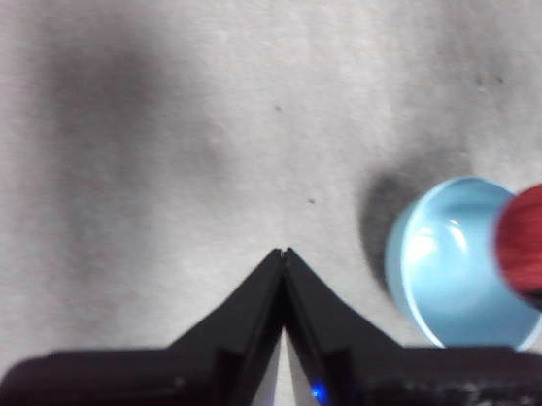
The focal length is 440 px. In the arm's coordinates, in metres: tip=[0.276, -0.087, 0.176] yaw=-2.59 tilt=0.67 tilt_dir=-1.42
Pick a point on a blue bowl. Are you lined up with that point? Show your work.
Blue bowl: at (446, 282)
Spot straight below the gripper: (206, 276)
Error right in the image ≈ 0.183 m
Error up in the image ≈ -0.004 m
Image right, in the arm's axes = (cos(yaw), sin(yaw)) = (cos(-2.59), sin(-2.59)) = (-0.852, -0.524)
Image up, in the arm's axes = (-sin(yaw), cos(yaw)) = (0.524, -0.852)
Move = error right × image right + error up × image up = 0.183 × (-0.852, -0.524) + (-0.004) × (0.524, -0.852) = (-0.158, -0.092) m
Goal = tip + move = (0.276, -0.087) + (-0.158, -0.092) = (0.118, -0.179) m
Length of the move = √((-0.158)² + (-0.092)²) = 0.183 m
Lined up (within 0.02 m)? 0.183 ≥ 0.02, so no
